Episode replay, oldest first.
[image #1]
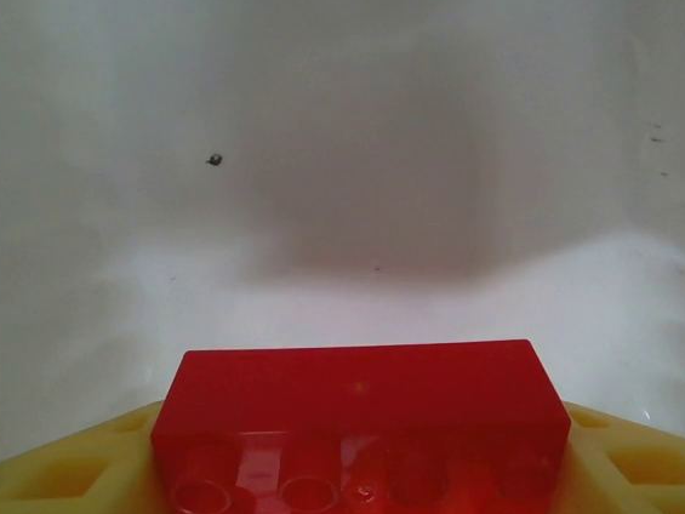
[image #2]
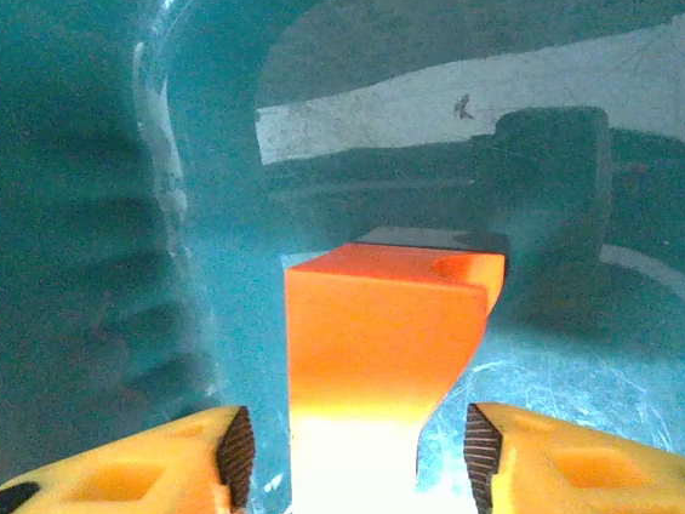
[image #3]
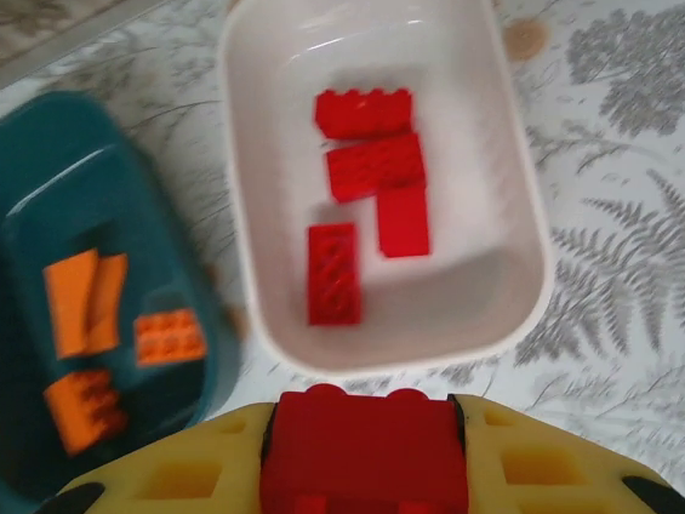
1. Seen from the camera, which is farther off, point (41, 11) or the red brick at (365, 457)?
point (41, 11)
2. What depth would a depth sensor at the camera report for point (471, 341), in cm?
26.8
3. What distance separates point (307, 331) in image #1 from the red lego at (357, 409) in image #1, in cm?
5.8
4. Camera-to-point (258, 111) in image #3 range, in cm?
31.6
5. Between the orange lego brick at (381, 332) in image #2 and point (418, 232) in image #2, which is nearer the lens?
orange lego brick at (381, 332) in image #2
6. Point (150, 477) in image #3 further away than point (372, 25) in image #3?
no
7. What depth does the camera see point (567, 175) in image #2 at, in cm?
9.9
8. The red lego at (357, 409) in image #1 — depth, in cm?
7.2
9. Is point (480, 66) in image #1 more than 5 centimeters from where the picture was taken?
yes
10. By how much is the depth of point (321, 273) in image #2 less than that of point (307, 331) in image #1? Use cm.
4.1
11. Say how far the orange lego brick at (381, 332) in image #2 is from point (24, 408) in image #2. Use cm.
7.5
